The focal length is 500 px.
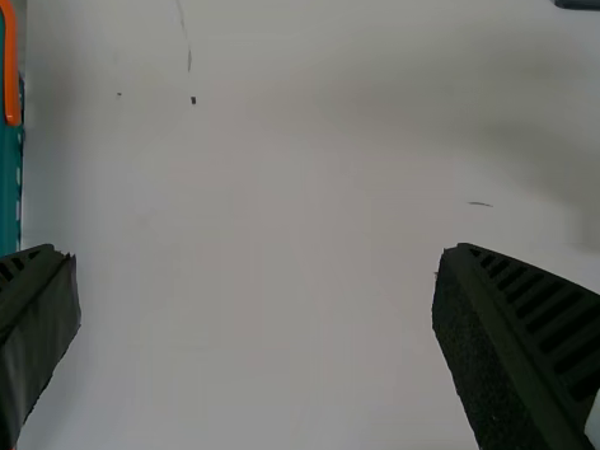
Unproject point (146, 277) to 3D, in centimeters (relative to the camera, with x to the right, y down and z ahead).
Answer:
(-11.3, 3.9, 36.5)

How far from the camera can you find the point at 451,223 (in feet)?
1.376

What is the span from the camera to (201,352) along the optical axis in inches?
14.25

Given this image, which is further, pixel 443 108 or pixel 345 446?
pixel 443 108

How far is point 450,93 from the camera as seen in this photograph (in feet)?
1.455

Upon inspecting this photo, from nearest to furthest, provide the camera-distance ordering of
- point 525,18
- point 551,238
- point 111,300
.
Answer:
point 111,300, point 551,238, point 525,18

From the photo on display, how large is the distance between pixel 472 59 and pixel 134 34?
300 millimetres

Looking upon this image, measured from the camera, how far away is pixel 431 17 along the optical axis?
0.456 metres

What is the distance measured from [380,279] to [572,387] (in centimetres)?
32.5

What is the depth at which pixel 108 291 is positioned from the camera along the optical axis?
358 millimetres

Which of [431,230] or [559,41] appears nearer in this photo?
[431,230]

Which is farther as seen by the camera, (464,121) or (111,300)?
(464,121)

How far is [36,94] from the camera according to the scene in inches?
14.81

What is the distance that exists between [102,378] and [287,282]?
0.489 ft

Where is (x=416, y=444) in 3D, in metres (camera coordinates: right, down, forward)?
(0.088, 0.166, 0.378)

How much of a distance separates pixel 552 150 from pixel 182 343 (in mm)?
362

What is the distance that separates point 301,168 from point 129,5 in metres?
0.198

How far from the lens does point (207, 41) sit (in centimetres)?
41.1

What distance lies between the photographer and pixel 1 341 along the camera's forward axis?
0.077 meters

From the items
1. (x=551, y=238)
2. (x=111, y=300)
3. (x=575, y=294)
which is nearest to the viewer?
(x=575, y=294)

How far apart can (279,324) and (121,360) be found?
0.380 ft

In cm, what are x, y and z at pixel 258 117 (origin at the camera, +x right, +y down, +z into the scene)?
(-3.4, -8.8, 40.6)

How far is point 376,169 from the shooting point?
41.6 cm
